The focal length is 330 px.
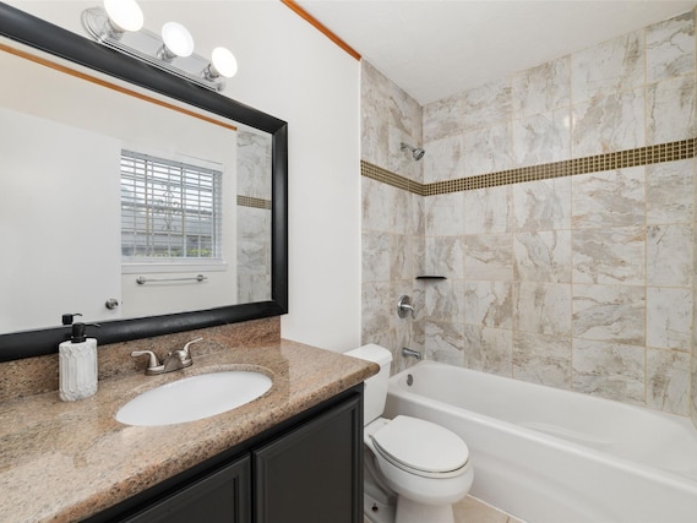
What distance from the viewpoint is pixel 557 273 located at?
81.8 inches

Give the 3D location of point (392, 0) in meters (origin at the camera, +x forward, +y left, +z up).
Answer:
(1.57, -0.21, 1.25)

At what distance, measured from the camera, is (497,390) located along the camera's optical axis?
7.34ft

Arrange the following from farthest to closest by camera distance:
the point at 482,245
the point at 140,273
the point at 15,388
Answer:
the point at 482,245
the point at 140,273
the point at 15,388

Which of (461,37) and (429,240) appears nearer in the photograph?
(461,37)

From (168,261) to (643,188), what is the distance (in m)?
2.37

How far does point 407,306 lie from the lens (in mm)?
2320

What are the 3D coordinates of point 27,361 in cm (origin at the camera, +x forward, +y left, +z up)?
(83, 83, -26)

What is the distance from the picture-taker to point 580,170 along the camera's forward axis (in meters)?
2.00

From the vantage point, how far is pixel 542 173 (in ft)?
6.96

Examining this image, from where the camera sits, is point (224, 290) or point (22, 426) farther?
point (224, 290)

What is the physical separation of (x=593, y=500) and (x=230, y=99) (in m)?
2.22

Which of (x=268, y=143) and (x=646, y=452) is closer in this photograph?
(x=268, y=143)

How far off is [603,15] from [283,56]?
1637 mm

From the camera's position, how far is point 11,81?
0.81 meters

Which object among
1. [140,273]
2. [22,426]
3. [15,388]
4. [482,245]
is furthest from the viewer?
[482,245]

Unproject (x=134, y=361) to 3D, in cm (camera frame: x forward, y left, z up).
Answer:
(101, 68, -32)

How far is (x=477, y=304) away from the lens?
7.80 ft

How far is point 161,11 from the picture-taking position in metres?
1.10

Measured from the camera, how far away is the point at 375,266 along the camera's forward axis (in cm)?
211

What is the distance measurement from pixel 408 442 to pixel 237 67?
1742 mm

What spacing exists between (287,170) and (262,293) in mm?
573

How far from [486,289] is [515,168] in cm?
84
